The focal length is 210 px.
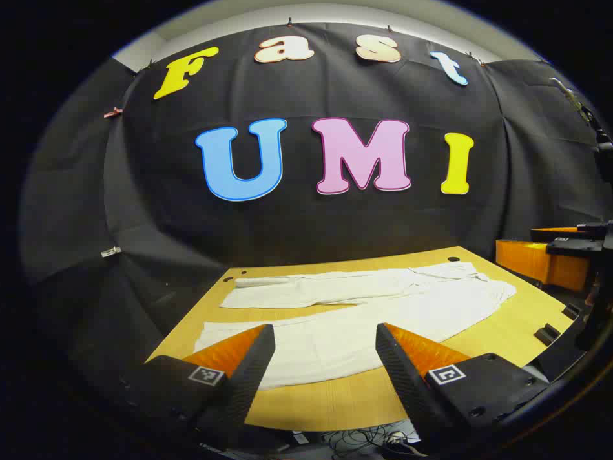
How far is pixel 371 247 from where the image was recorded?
770mm

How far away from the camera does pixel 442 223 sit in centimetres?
72.0

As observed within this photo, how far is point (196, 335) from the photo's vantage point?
42.6 cm

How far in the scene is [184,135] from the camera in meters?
0.585

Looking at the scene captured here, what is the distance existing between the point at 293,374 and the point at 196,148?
2.615 ft

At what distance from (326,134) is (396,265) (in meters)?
0.587

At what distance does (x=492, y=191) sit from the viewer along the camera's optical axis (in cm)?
63.2

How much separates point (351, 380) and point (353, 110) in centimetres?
81.2

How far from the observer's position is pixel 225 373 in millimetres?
72

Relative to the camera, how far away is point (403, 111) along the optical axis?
54.1 cm

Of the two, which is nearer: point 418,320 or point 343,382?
point 343,382

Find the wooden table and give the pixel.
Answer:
(333, 401)

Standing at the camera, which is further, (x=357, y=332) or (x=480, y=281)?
(x=480, y=281)

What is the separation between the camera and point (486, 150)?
1.846ft

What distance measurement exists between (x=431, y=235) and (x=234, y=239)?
0.796 metres

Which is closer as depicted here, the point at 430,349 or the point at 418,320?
the point at 430,349

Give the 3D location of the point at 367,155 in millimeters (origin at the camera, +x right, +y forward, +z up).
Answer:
(195, 619, 281)

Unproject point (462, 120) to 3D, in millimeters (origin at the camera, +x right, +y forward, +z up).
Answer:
(597, 525, 502)
